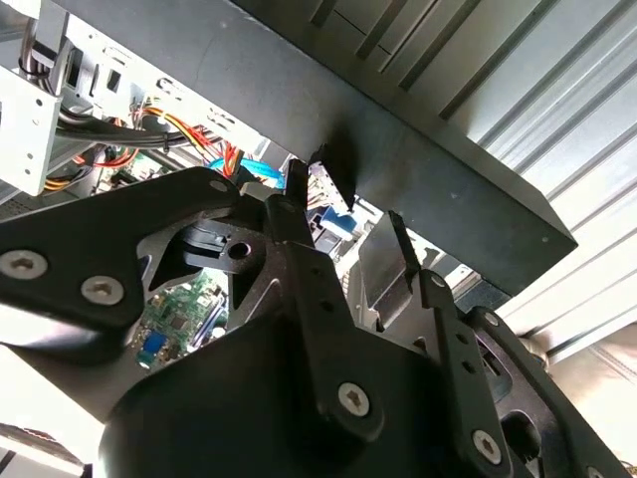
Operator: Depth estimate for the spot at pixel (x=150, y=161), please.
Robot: 34.4 cm
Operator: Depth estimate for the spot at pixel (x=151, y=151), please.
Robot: 34.7 cm
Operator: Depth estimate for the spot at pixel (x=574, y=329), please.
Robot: 41.0 cm
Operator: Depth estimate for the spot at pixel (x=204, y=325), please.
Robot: 45.3 cm
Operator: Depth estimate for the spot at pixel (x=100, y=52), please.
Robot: 14.7 cm
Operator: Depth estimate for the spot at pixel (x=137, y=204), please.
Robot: 8.8 cm
